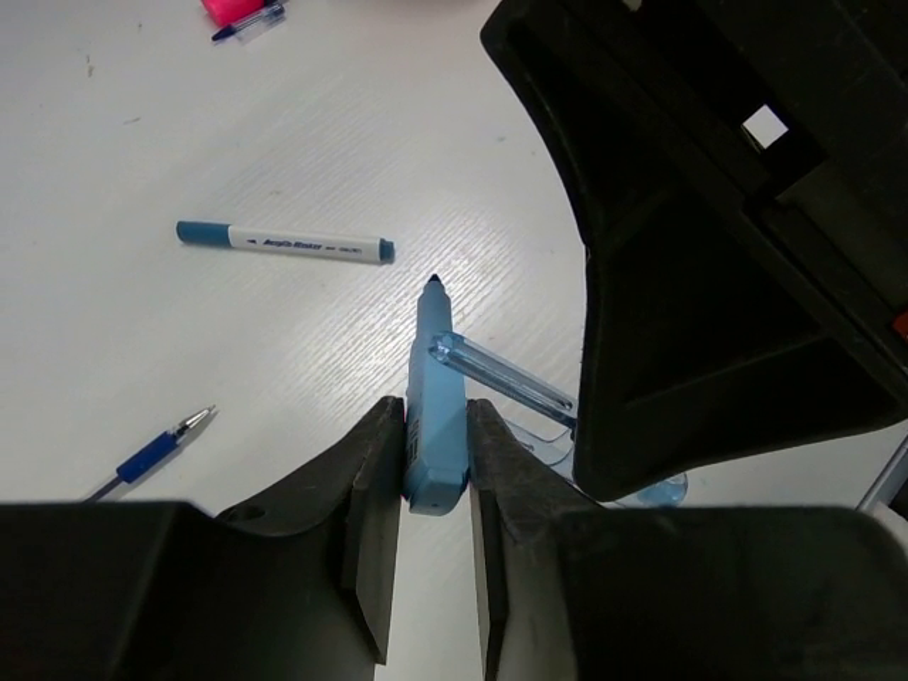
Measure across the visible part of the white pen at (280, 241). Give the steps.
True size ≈ 12.3 cm
Edge pixels: (175, 232), (393, 252)
Size in pixels = √((393 − 175)² + (252 − 232)²) = 219 px
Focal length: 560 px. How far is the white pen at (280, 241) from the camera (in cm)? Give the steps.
Distance from the camera = focal length × true size / size in pixels = 560 × 12.3 / 219 = 31.5 cm
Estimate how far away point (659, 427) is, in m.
0.128
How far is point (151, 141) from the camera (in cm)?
33.6
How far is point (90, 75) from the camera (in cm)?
35.0
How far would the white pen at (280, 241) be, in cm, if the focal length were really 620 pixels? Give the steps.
Distance from the camera = focal length × true size / size in pixels = 620 × 12.3 / 219 = 34.8 cm
